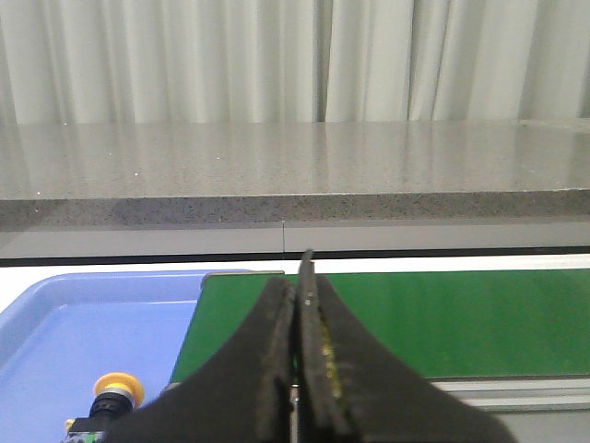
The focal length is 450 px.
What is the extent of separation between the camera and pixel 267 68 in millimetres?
1120

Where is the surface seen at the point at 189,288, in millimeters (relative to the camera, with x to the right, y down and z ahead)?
(-121, 100, 516)

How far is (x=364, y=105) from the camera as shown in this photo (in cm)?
115.4

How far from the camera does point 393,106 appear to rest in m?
1.16

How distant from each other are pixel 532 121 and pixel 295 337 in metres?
1.22

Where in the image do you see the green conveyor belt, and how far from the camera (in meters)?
(442, 324), 0.358 meters

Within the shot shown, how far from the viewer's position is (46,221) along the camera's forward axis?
59.8cm

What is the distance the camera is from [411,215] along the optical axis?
0.61 m

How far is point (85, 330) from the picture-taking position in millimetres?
467

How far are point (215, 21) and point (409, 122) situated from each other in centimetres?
54.1

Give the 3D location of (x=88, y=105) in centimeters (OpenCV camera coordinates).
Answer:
(-52.8, -24.3, 116.3)

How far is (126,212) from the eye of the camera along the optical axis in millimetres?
598

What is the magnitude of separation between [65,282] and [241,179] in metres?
0.27

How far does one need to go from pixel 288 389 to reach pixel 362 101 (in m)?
1.12

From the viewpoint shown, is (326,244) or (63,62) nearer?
(326,244)

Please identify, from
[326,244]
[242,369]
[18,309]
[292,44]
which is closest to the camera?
[242,369]

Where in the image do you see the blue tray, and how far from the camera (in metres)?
[56, 324], 0.479 metres

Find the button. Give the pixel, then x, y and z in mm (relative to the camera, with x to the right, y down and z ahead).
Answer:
(112, 397), at (-136, 146, 339)

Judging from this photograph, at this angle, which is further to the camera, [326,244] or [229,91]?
[229,91]

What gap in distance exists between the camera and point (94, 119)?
46.21 inches
